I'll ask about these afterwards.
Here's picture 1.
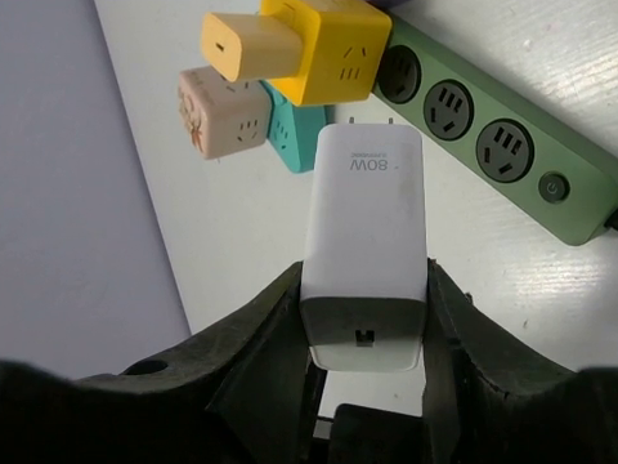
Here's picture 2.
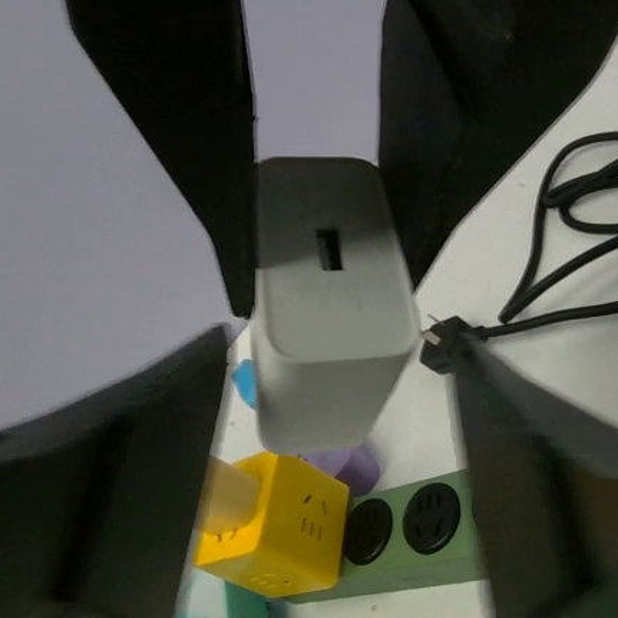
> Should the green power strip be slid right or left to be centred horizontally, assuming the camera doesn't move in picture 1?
left
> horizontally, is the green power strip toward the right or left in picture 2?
right
